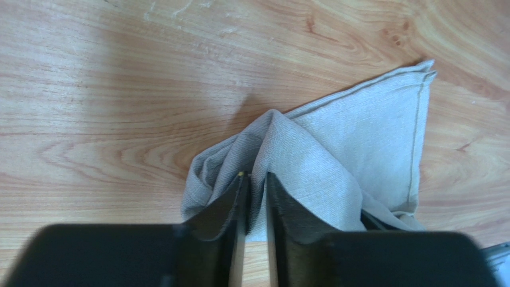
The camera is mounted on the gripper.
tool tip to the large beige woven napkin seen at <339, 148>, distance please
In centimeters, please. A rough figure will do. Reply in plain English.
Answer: Close to 8 cm.
